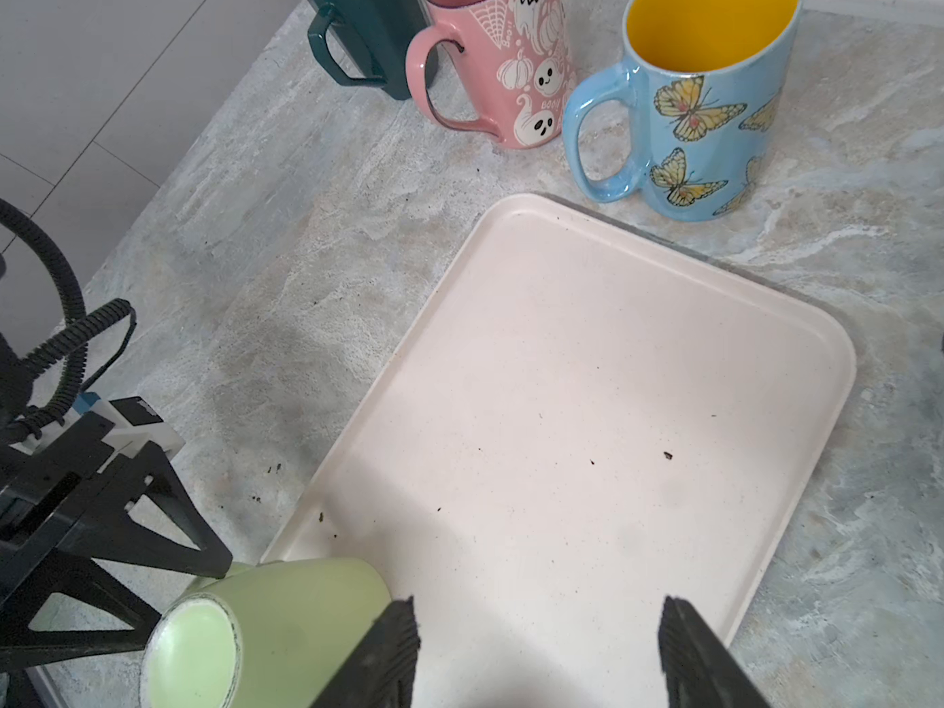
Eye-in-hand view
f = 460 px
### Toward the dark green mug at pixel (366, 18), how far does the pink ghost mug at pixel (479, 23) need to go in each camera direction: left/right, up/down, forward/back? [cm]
Left 10.0cm, then up 5.9cm, then forward 7.8cm.

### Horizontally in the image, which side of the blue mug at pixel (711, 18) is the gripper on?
Left.

